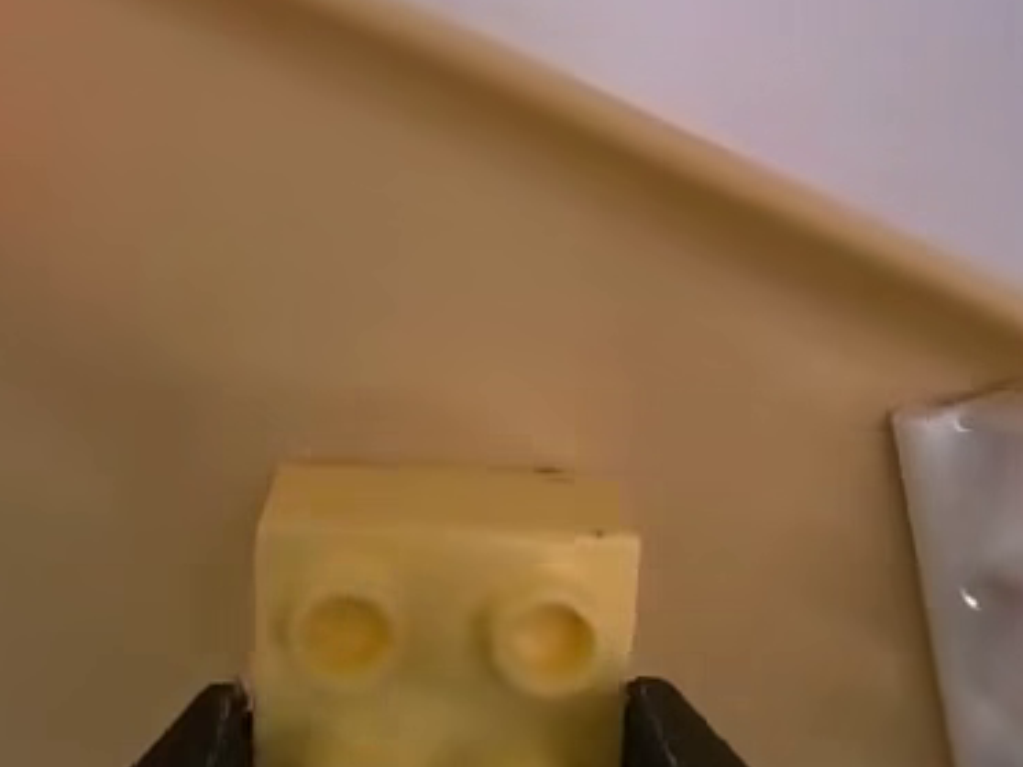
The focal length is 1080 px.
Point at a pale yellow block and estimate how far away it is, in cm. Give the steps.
Location: (444, 619)
Edge pixels: (253, 681), (619, 698)
Span in the image = √((619 - 253)² + (698 - 681)²) = 366 px
Actual span ≈ 3.1 cm
Distance = focal length · actual span / span in the image = 1080 · 3.1 / 366 = 9.1 cm
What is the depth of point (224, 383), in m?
0.107
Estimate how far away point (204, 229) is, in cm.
10.4
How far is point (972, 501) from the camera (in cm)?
10.6
